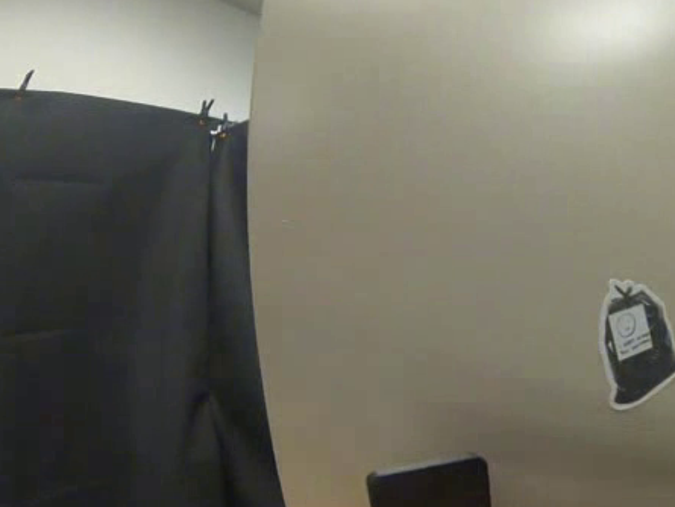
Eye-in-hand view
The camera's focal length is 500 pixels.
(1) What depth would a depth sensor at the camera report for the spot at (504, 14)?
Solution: ~15.3 centimeters.
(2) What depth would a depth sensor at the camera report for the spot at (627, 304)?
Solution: ~11.8 centimeters.
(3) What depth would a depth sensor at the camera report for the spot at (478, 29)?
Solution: ~15.7 centimeters.
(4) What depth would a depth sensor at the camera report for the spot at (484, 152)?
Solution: ~14.6 centimeters.
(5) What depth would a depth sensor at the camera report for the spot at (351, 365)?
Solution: ~15.4 centimeters.
